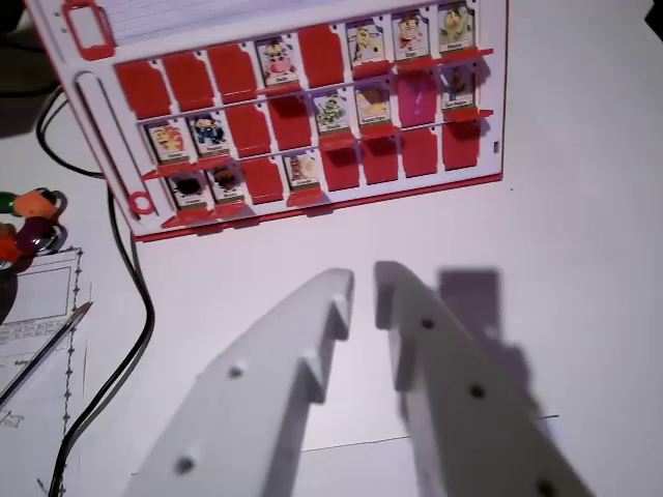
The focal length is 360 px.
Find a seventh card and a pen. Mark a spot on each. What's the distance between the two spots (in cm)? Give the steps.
Seventh card: at (419, 99), depth ≈ 26.1 cm
Pen: at (46, 348), depth ≈ 28.5 cm
Offset across the image ≈ 34.6 cm
Depth offset = 28.5 − 26.1 = 2.4 cm
Distance = √(offset across the image² + depth offset²) = √(34.6² + 2.4²) = 34.7 cm
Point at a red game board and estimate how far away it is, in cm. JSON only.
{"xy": [311, 105], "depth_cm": 26.1}
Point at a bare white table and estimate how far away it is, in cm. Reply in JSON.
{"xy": [580, 238], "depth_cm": 27.7}
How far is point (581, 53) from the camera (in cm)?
32.7
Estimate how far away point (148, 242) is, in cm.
30.8
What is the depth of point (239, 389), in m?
0.062
